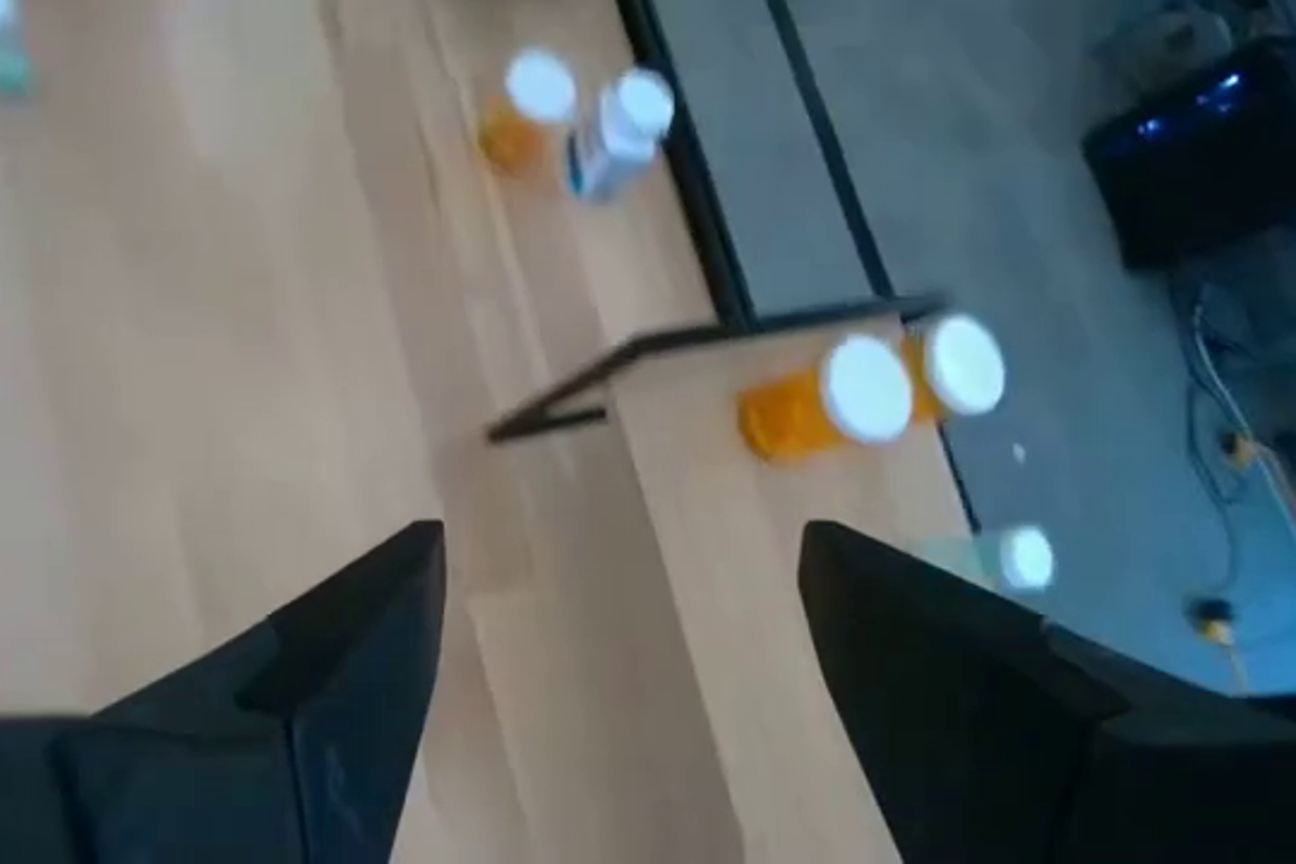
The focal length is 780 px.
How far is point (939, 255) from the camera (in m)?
2.06
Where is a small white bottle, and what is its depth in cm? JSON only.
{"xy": [8, 75], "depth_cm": 40.7}
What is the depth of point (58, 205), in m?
0.41
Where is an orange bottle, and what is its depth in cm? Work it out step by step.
Location: (841, 404)
Edges: (754, 450), (906, 369)
Size in pixels = √((906 − 754)² + (450 − 369)²) = 172 px
True size ≈ 7.7 cm
Distance from the camera = focal length × true size / size in pixels = 780 × 7.7 / 172 = 34.9 cm
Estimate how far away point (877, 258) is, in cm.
195.3
